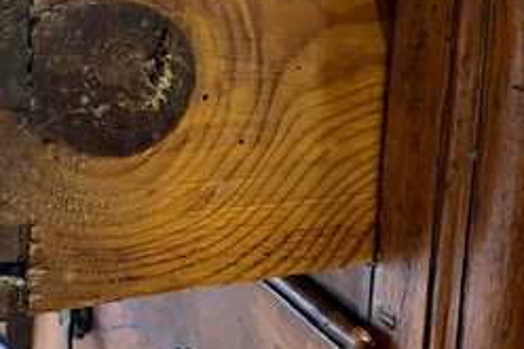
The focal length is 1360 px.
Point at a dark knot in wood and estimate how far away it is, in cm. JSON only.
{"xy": [108, 75], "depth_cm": 40.2}
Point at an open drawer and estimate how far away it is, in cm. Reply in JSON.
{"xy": [91, 15], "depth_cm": 39.7}
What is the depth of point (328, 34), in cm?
42.8
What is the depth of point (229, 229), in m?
0.422
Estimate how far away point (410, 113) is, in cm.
42.9
